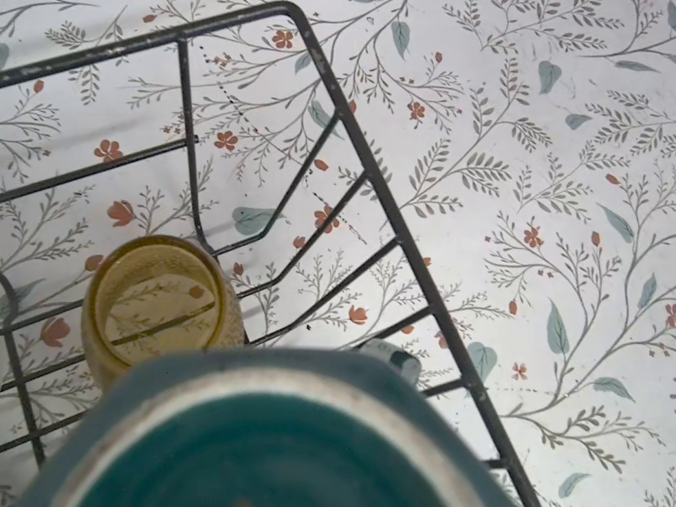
lens-to-point at x=187, y=221 distance	27.4 centimetres.
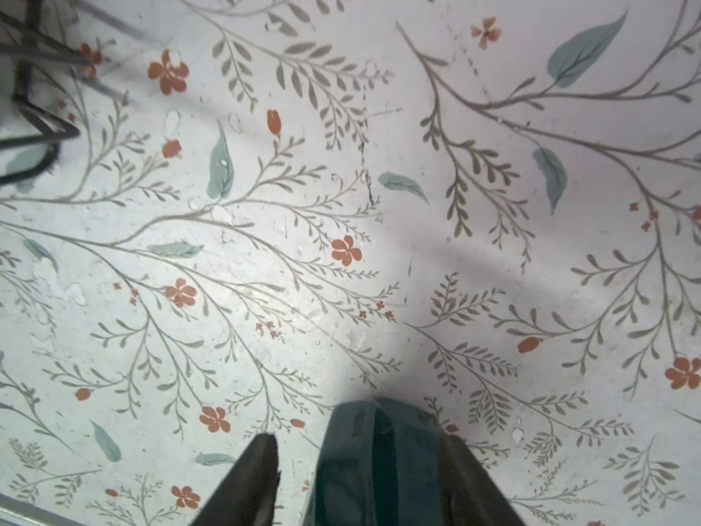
lens-to-point at x=1, y=133 distance	16.2 centimetres.
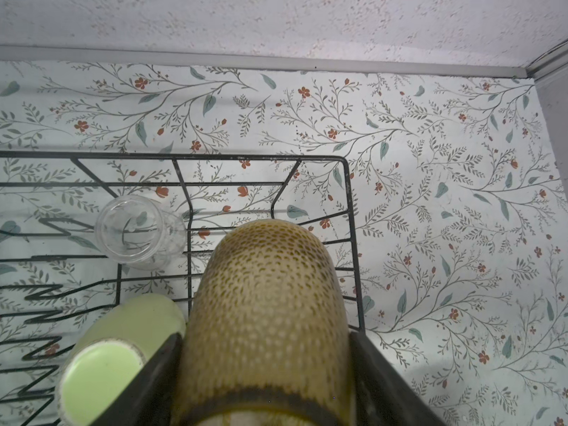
lens-to-point at x=405, y=303 distance	37.0 centimetres.
